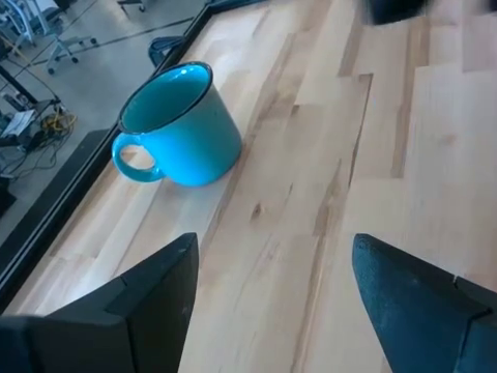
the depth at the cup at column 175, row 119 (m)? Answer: 0.307 m.
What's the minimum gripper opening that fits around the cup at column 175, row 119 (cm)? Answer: 13.2 cm.
